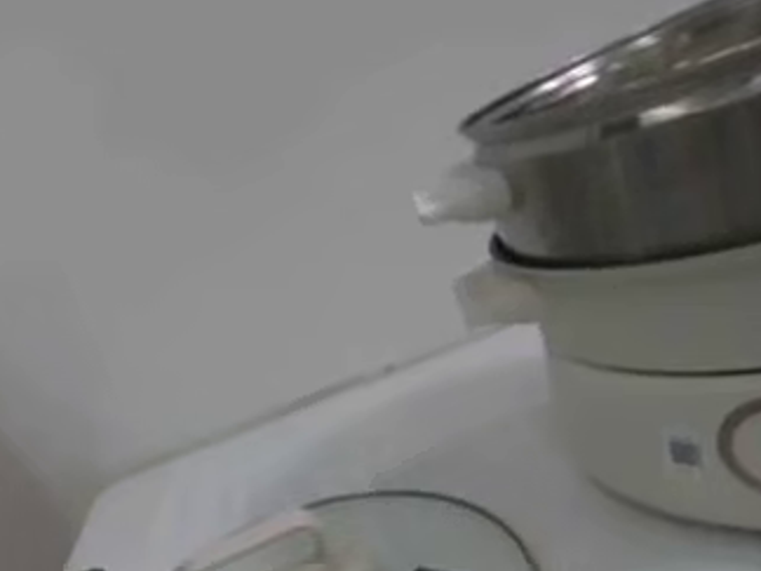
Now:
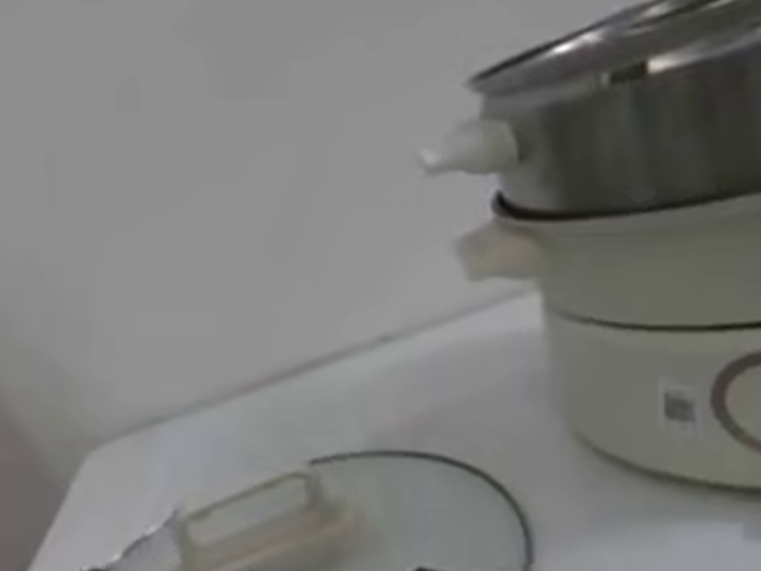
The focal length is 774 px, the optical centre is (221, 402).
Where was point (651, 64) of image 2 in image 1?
[643, 119]
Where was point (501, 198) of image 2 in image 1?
[498, 241]
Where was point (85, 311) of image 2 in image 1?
[90, 353]
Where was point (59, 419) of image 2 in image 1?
[69, 461]
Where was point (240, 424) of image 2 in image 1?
[249, 462]
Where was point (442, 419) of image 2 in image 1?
[450, 455]
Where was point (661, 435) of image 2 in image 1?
[669, 479]
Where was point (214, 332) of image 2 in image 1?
[220, 369]
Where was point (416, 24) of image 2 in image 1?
[408, 58]
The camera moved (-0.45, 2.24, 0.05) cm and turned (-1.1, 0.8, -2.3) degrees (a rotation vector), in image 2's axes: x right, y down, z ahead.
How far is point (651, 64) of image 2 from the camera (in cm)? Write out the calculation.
Match in image 1: (643, 119)
Lens distortion: small
Corrected for the turn = (643, 119) rotated by (1.1, -0.8, 2.3) degrees = (643, 121)
Parallax in y = 121 - 64 = 57 px
Pixels from centre = 121 - 402 = -281 px
Depth = (focal length * move down - pixels from centre * move ahead) / parallax = (774 * 2.24 - (-281) * 0.05) / 57 = (1733.76 - (-14.05)) / 57 = 1747.81 / 57 = 30.7 cm
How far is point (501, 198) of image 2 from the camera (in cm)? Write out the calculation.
Match in image 1: (498, 241)
Lens distortion: small
Corrected for the turn = (498, 241) rotated by (1.1, -0.8, 2.3) degrees = (493, 237)
Parallax in y = 237 - 198 = 39 px
Pixels from centre = 237 - 402 = -165 px
Depth = (focal length * move down - pixels from centre * move ahead) / parallax = (774 * 2.24 - (-165) * 0.05) / 39 = (1733.76 - (-8.25)) / 39 = 1742.01 / 39 = 44.7 cm
